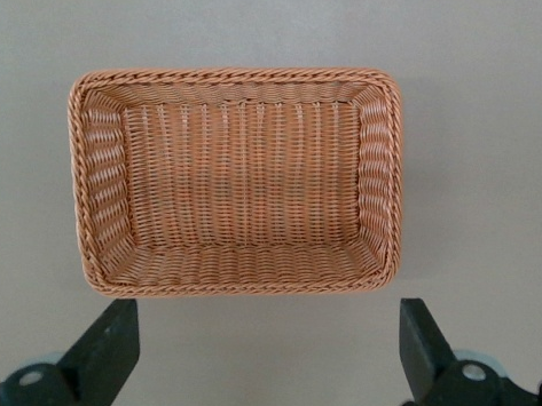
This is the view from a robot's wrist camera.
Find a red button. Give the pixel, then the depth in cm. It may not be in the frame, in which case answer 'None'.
None

